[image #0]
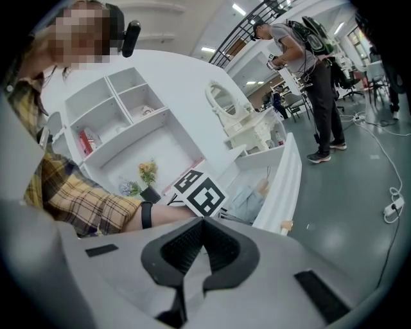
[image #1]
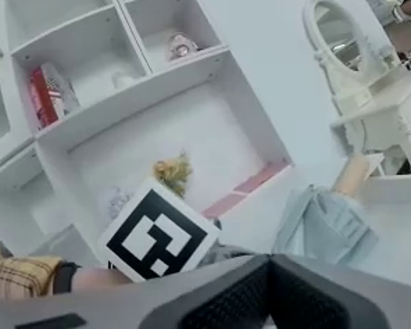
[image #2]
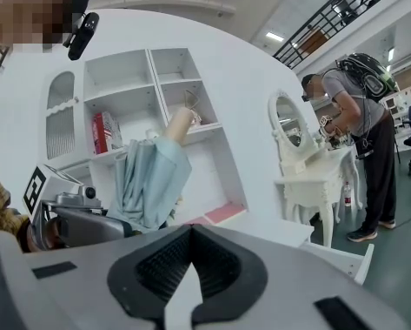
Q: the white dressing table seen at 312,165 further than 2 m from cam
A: no
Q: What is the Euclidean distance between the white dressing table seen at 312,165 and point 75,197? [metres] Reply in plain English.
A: About 1.498 m, straight-line.
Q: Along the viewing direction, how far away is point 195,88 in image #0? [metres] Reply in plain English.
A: I'd estimate 1.084 m.
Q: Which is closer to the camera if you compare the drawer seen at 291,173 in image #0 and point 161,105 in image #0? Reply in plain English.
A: Closer: the drawer seen at 291,173 in image #0
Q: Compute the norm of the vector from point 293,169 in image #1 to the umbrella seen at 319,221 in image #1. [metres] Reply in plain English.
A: ~0.568 m
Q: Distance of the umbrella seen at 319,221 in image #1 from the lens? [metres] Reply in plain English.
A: Close to 0.163 m.
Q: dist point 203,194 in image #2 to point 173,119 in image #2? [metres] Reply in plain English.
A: Somewhere around 0.738 m.
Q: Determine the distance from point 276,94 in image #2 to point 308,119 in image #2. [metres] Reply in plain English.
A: The distance is about 0.722 m.
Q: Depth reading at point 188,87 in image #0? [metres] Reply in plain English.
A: I'd estimate 1.030 m.
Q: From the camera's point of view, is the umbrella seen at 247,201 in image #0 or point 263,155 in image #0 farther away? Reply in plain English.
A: Point 263,155 in image #0, I'd say.
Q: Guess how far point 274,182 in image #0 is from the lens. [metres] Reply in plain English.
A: Maybe 0.162 m.
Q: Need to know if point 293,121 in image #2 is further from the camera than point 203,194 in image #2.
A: yes
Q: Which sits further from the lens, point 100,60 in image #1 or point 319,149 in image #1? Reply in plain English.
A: I think point 319,149 in image #1.
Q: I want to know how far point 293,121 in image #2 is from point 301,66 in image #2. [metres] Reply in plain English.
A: Around 2.790 m, point to point.
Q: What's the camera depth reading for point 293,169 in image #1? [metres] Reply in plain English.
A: Looks like 0.691 m.
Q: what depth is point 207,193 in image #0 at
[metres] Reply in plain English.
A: 0.159 m.
